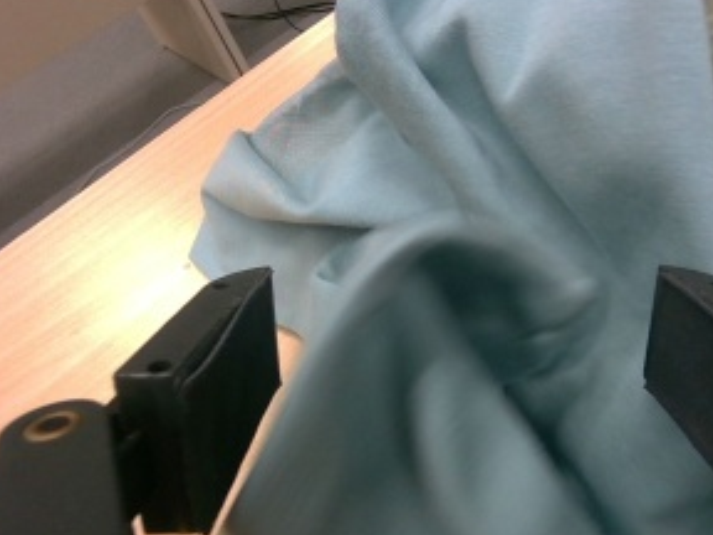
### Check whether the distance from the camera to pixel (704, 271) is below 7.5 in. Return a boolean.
True

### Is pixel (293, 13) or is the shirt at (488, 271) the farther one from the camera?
It's pixel (293, 13).

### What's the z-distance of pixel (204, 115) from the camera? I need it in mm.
It's roughly 354 mm from the lens.

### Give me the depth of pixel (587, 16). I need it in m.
I'd say 0.101 m.

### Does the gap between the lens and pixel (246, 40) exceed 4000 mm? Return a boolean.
False

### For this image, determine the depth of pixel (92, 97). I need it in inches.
It's 76.6 in away.

